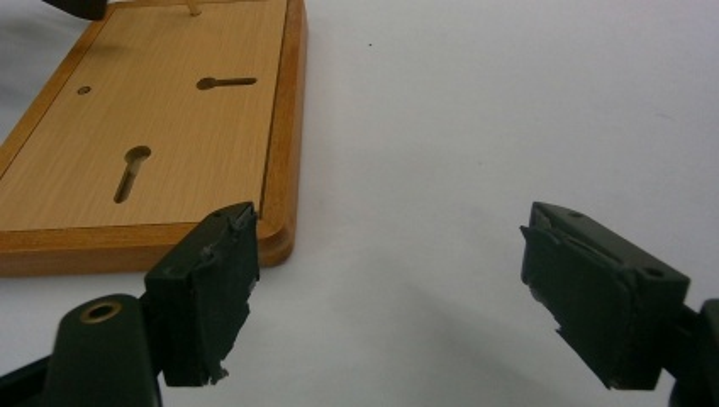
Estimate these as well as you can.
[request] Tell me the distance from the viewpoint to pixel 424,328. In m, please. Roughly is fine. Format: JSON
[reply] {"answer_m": 0.13}
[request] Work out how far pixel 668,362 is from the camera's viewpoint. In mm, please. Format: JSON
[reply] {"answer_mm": 63}
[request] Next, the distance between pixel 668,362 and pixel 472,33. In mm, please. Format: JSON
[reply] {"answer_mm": 212}
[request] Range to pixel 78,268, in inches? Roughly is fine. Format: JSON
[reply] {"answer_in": 5}
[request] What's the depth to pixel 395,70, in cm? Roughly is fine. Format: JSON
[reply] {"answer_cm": 21}
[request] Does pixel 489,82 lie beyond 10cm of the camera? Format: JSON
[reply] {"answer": true}
